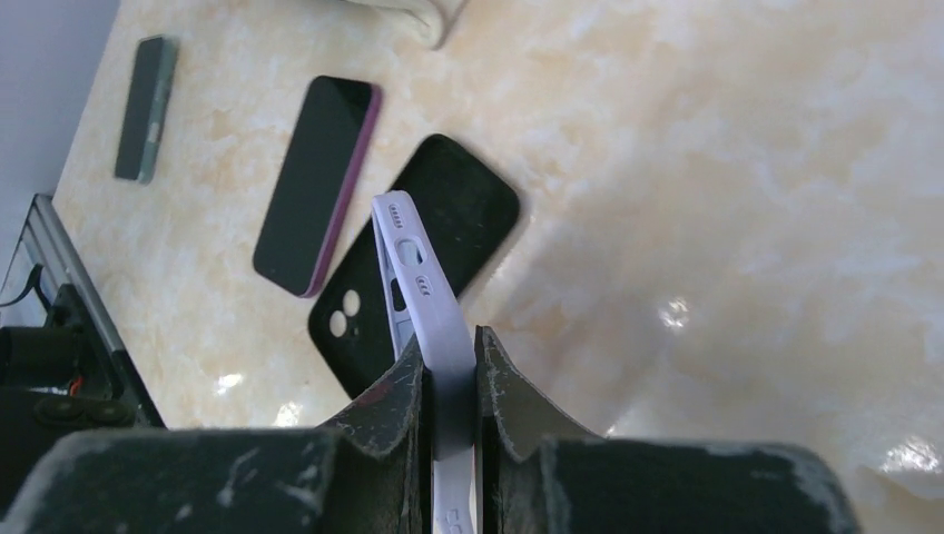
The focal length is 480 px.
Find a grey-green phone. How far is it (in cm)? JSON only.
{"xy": [145, 106], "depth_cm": 47.6}
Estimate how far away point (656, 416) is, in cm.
19.7
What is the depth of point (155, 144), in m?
0.474
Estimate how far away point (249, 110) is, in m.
0.393
